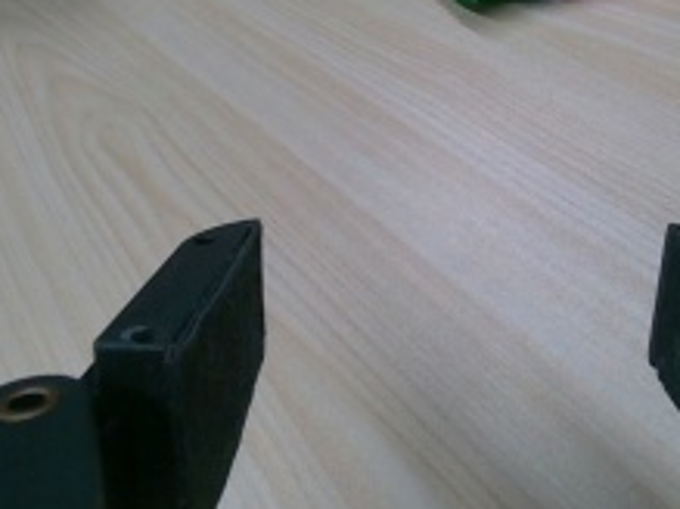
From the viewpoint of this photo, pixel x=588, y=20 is 19 cm away.
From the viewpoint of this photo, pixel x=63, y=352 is 19 cm away.
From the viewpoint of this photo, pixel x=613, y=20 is 19 cm away.
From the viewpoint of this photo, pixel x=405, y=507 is 13 cm away.
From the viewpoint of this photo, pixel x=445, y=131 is 18 cm away.
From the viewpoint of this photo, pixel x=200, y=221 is 20 cm away.
